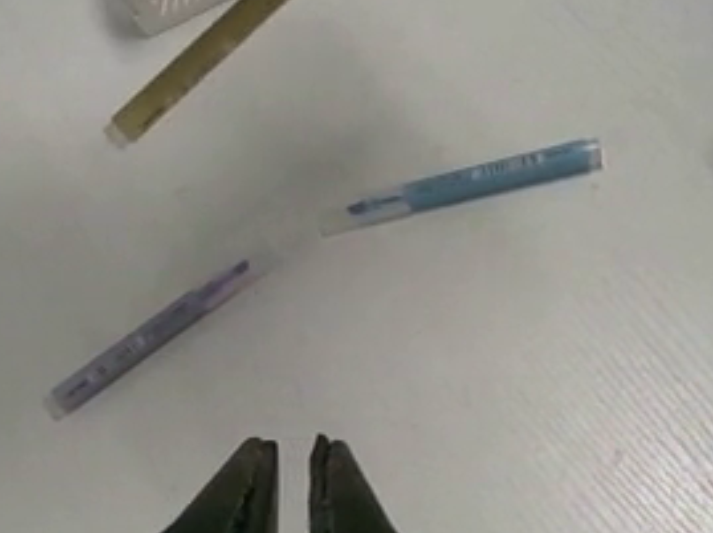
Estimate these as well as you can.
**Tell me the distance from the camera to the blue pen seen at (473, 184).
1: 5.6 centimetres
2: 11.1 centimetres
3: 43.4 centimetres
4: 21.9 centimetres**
3

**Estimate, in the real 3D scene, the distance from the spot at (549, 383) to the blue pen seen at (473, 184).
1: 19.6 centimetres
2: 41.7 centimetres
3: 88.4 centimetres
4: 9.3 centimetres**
4

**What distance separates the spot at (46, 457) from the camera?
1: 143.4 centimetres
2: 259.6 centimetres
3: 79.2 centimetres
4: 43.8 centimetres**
4

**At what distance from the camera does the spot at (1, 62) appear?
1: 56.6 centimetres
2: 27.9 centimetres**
1

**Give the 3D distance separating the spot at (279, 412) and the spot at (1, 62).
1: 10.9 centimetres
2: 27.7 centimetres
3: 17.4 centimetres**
2

